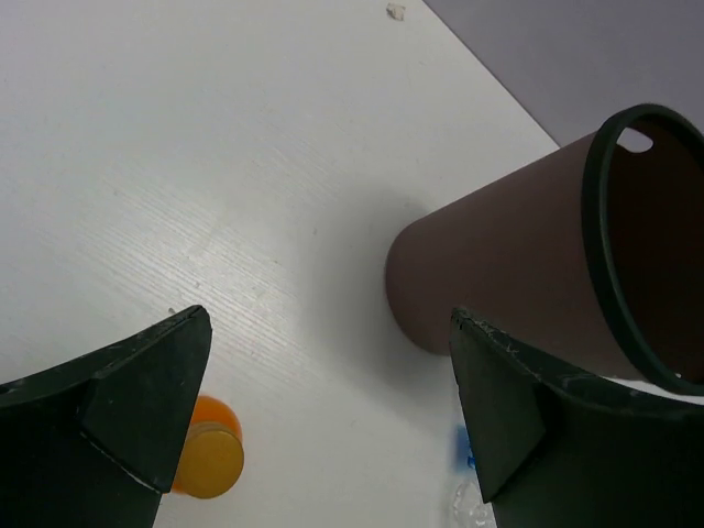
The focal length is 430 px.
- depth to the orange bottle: 24.4 centimetres
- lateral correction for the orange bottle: Left by 7.0 centimetres
